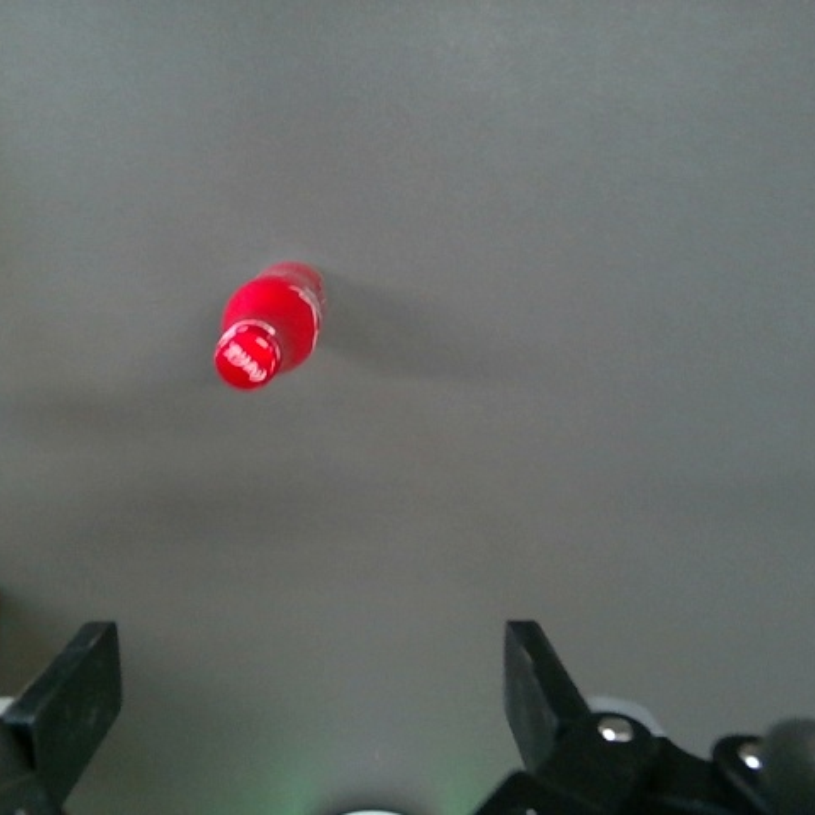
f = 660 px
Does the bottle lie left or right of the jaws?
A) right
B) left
B
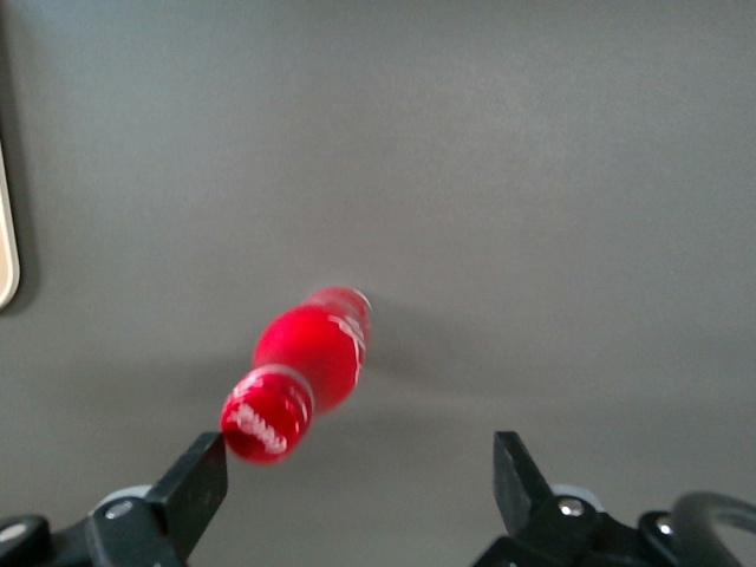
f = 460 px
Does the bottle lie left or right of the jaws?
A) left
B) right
A
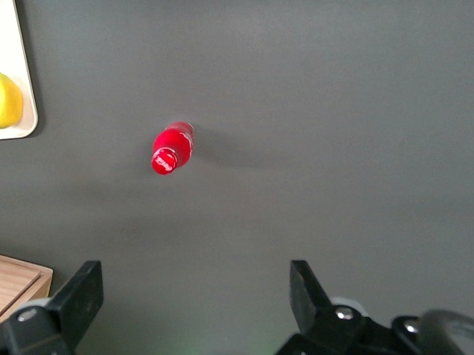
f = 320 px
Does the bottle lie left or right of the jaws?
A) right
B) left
B
